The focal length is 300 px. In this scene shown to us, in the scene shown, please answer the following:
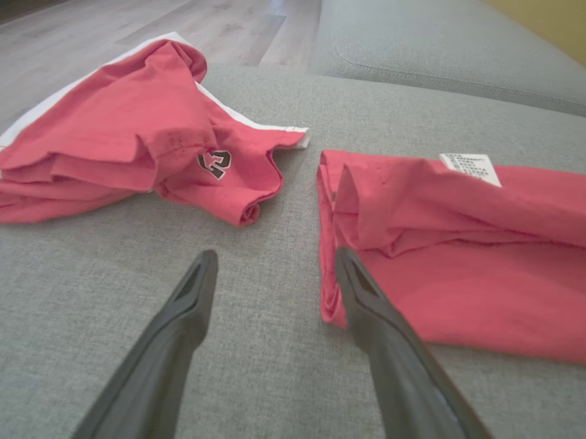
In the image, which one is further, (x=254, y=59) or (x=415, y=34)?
(x=254, y=59)

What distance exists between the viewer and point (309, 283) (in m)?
0.15

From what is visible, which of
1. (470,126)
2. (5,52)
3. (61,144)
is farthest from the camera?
(5,52)

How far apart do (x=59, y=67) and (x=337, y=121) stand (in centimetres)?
144.9

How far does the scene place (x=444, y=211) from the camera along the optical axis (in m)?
0.15

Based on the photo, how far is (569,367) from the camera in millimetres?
133

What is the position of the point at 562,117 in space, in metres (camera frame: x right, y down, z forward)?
(0.287, -0.109, 0.326)

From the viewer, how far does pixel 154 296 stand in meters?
0.14

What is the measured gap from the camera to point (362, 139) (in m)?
0.24

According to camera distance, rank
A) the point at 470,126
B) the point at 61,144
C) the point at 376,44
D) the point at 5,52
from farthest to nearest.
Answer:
the point at 5,52 > the point at 376,44 > the point at 470,126 > the point at 61,144

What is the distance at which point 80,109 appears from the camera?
18.3 cm

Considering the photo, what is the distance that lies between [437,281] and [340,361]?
0.06 meters

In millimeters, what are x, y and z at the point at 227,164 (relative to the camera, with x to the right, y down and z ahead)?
(-43, -36, 198)

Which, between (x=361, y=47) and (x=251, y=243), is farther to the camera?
(x=361, y=47)

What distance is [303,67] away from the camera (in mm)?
1402

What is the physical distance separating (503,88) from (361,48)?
0.24 meters

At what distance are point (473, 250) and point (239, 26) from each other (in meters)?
2.05

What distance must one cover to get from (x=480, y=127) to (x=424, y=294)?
207 millimetres

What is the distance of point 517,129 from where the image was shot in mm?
282

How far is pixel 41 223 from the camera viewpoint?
0.541 feet

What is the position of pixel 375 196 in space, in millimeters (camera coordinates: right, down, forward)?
(34, -10, 128)

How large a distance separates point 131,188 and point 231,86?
214 mm
